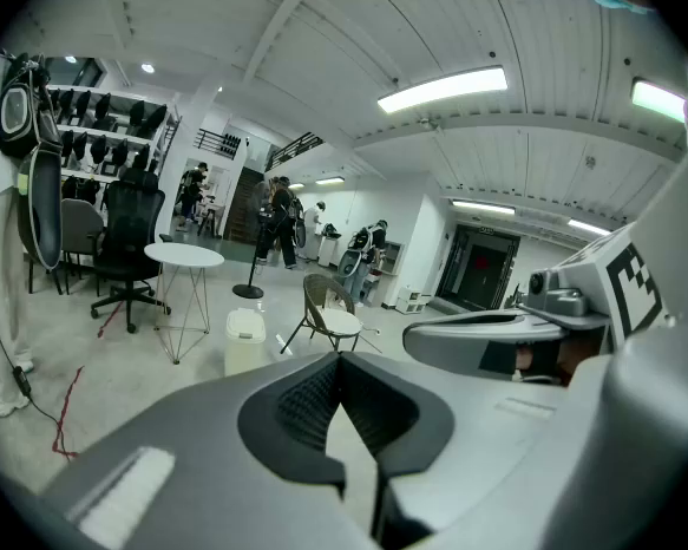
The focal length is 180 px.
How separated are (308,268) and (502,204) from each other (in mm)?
4010

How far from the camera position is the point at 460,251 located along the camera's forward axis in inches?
196.65

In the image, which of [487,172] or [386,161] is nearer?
[487,172]

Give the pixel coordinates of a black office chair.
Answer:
(129, 234)

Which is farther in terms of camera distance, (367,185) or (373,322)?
(367,185)

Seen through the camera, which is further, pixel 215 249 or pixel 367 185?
pixel 367 185

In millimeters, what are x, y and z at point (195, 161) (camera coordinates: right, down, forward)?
(-5287, -3966, 4480)

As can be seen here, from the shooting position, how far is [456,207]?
152.26 inches

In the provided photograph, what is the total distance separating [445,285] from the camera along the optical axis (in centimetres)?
506.5

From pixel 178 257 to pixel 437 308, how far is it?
17.983ft

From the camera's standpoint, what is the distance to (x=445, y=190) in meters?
3.319

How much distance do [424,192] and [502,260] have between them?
4.013 meters

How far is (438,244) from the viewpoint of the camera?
156.94 inches

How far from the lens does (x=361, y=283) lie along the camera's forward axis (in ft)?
9.402

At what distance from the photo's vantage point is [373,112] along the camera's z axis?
72.38 inches

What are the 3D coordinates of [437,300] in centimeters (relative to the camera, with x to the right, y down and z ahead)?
(275.7, 77.2, 490.6)

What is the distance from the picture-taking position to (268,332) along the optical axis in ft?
5.079

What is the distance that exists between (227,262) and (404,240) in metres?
2.971
